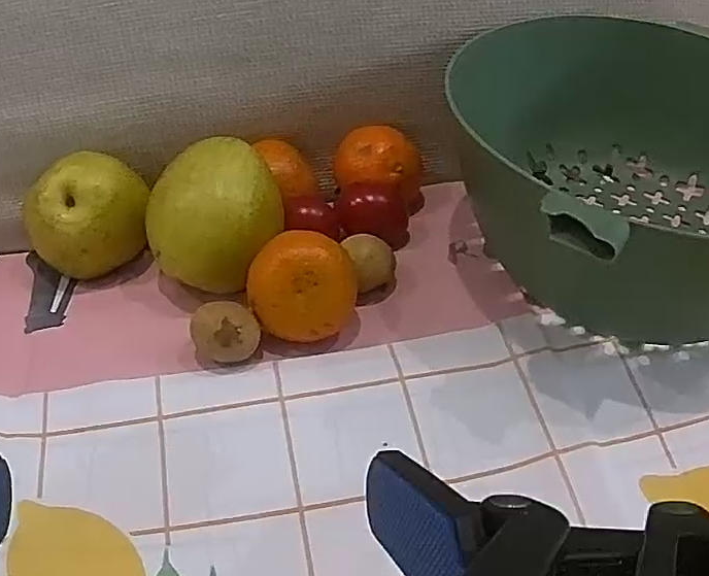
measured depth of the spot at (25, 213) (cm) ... 32.9
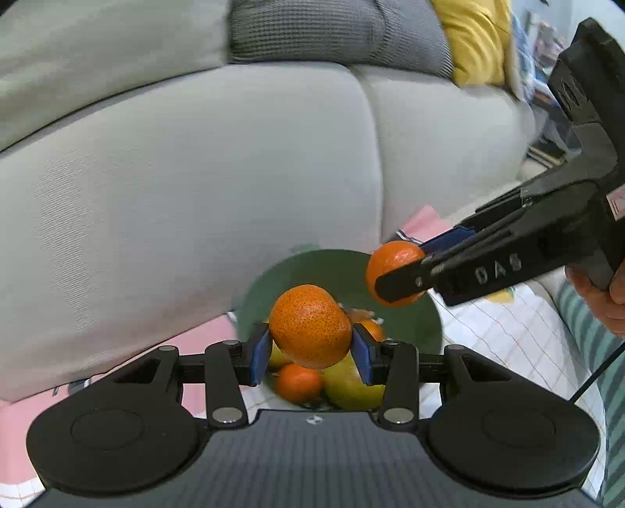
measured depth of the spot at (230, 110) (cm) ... 28.4
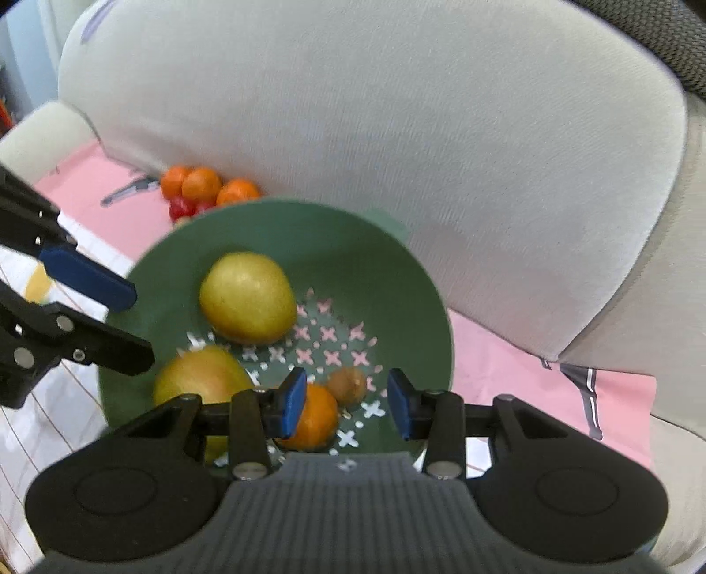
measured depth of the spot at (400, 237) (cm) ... 20.0
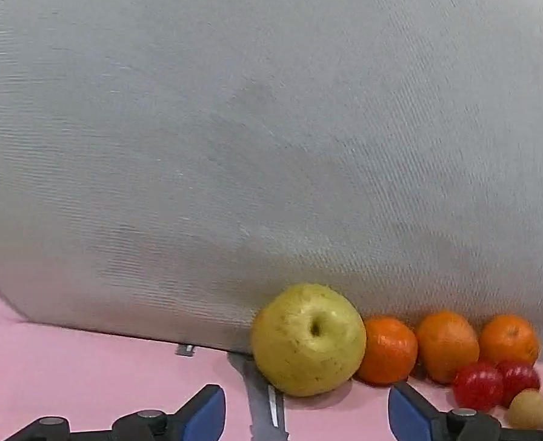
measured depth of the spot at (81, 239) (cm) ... 25.4
